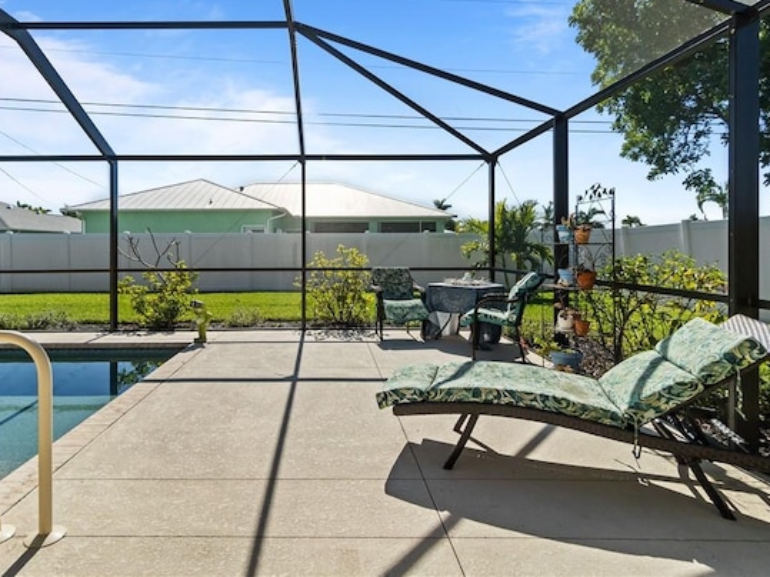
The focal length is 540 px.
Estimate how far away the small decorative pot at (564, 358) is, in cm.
449.6
